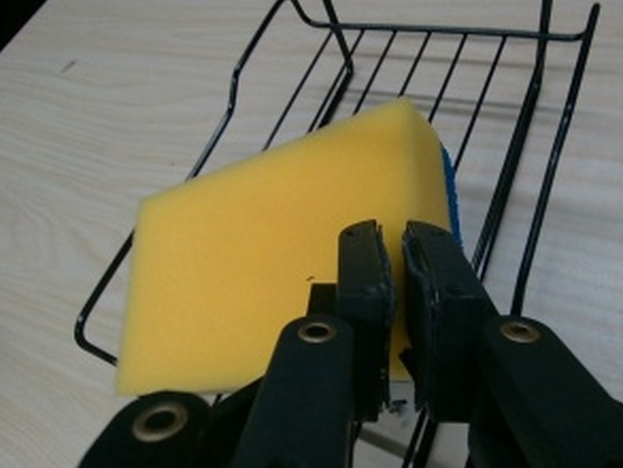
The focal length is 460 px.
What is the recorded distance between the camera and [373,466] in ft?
0.557

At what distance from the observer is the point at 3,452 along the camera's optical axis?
0.785 ft

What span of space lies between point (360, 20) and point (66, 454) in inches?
11.38

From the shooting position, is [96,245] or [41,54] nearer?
[96,245]

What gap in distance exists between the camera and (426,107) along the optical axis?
0.792 feet

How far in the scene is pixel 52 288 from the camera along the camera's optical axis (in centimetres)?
28.2

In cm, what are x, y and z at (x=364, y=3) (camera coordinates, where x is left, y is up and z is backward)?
(-3.6, 15.2, -30.1)

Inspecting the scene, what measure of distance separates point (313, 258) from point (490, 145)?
0.131 metres

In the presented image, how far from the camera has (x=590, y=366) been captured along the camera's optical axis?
157 millimetres

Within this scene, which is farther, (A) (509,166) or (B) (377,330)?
(A) (509,166)

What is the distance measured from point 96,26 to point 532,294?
1.387 ft

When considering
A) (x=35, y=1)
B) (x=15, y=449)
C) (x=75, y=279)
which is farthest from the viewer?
(x=35, y=1)

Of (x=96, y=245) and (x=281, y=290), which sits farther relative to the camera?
(x=96, y=245)

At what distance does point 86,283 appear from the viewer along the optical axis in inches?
10.75

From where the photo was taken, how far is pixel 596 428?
1.95 inches

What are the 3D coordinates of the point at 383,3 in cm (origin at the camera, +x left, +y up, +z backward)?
(-4.7, 14.9, -29.4)

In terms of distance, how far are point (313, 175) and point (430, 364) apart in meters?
0.084

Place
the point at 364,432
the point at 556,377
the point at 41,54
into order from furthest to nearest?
1. the point at 41,54
2. the point at 364,432
3. the point at 556,377

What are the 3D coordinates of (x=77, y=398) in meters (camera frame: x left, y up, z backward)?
(0.114, -0.081, -0.237)

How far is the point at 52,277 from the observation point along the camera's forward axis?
0.939 ft

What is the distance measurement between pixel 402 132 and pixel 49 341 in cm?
22.9

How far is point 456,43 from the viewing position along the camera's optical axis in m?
0.255

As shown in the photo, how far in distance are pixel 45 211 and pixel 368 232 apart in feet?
0.943
